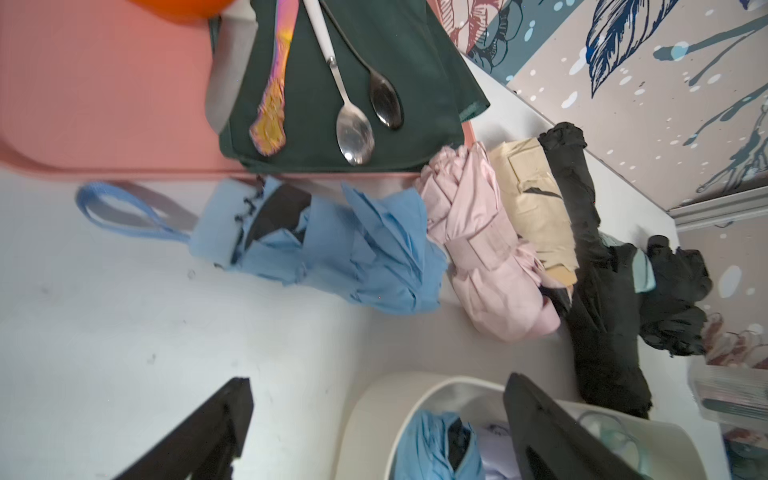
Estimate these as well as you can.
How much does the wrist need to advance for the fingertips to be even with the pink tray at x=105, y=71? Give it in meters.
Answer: About 0.140 meters
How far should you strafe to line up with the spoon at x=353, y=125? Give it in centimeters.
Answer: Left by 2.4 centimeters
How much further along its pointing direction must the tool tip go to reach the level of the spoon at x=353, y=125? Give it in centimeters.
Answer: About 19.9 centimeters
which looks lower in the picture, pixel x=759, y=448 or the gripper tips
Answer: Pixel x=759, y=448
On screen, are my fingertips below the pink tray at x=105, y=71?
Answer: Yes
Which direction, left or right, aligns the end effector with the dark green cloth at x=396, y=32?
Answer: Right
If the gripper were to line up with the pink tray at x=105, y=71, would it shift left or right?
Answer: Left
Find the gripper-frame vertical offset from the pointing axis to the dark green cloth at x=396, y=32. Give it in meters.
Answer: Up by 0.139 meters
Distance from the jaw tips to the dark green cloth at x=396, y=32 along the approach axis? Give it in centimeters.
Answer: About 29.0 centimeters
